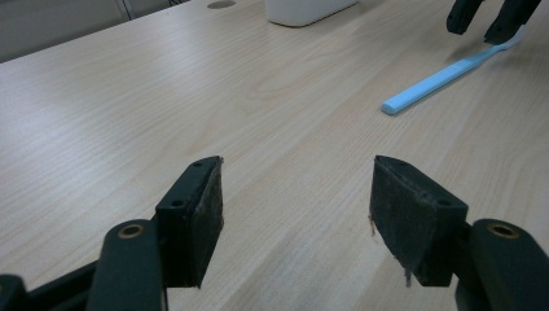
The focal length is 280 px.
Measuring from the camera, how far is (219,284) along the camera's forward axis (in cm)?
12.4

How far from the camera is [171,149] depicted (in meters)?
0.197

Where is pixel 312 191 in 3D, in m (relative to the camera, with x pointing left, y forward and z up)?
(-0.022, 0.160, -0.020)

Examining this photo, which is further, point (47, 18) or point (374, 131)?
point (47, 18)

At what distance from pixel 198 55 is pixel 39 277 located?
0.253m

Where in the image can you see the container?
[304, 9]

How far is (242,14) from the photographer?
0.415m

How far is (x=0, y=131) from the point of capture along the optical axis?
233 mm

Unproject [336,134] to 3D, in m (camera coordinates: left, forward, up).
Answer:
(-0.042, 0.194, 0.015)

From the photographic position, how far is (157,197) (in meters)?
0.165

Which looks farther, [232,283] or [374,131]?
[374,131]

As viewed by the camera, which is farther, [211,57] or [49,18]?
[49,18]

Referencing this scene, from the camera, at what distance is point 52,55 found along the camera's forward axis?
36.1 centimetres

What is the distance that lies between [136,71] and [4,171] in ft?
0.491

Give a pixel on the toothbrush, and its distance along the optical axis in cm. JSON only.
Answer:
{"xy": [446, 73], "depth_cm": 22.8}

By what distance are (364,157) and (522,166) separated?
0.088 meters

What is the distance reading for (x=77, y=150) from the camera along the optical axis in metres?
0.204

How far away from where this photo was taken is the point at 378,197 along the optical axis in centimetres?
9.6

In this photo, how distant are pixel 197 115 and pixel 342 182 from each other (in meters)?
0.128
